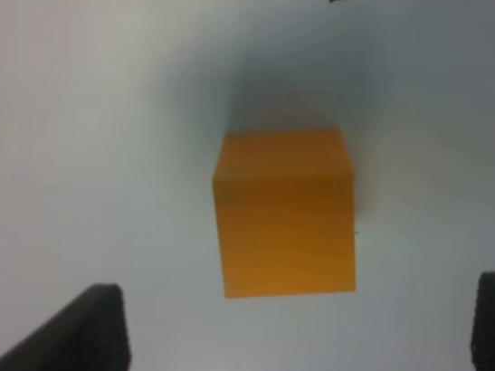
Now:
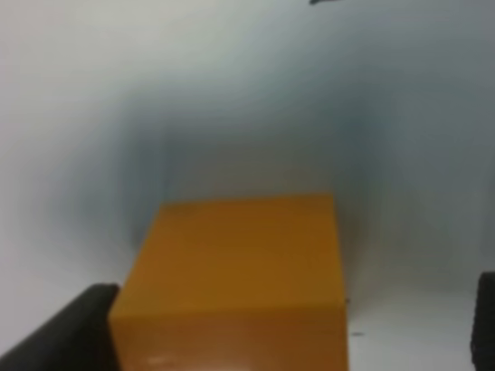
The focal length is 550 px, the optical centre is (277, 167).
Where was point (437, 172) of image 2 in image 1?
[411, 115]
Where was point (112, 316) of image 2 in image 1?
[213, 180]
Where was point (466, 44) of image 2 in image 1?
[428, 29]
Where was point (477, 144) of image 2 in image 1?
[437, 95]
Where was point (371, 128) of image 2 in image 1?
[368, 85]
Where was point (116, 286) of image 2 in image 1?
on the gripper
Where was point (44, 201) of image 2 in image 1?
[148, 135]
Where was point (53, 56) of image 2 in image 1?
[163, 35]
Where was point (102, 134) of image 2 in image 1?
[191, 88]
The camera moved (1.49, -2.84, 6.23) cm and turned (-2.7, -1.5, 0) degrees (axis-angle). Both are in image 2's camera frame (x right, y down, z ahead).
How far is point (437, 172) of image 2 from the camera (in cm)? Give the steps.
Same point in image 1: (411, 115)
Lens distortion: small
Without the rotation = (411, 115) rotated by (2.7, 1.5, 0) degrees = (427, 88)
Disparity in y = 88 - 172 = -84 px
Pixels from centre = 88 - 167 = -79 px
Depth = (focal length * move down - pixels from centre * move ahead) / disparity = (550 * (-2.84) - (-79) * 6.23) / (-84) = (-1562 - (-492.17)) / (-84) = -1069.83 / (-84) = 12.7 cm
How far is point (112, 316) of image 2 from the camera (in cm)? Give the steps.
Same point in image 1: (213, 180)
Lens distortion: small
Without the rotation = (213, 180) rotated by (2.7, 1.5, 0) degrees = (228, 154)
Disparity in y = 154 - 316 = -162 px
Pixels from centre = 154 - 167 = -13 px
Depth = (focal length * move down - pixels from centre * move ahead) / disparity = (550 * (-2.84) - (-13) * 6.23) / (-162) = (-1562 - (-80.99)) / (-162) = -1481.01 / (-162) = 9.1 cm
